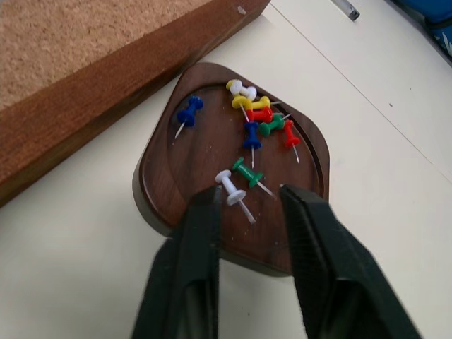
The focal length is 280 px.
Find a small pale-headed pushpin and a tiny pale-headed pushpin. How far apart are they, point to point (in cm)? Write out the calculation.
Small pale-headed pushpin: pixel (186, 116), depth ≈ 12.3 cm
Tiny pale-headed pushpin: pixel (253, 178), depth ≈ 13.3 cm
Difference in the image plane ≈ 4.2 cm
Depth difference = 13.3 - 12.3 = 1.0 cm
Straight-line distance = sqrt(difference in the image plane^2 + depth difference^2) = sqrt(4.2^2 + 1.0^2) = 4.3 cm
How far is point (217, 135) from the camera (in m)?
0.136
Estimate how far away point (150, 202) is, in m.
0.101
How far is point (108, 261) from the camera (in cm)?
9.1
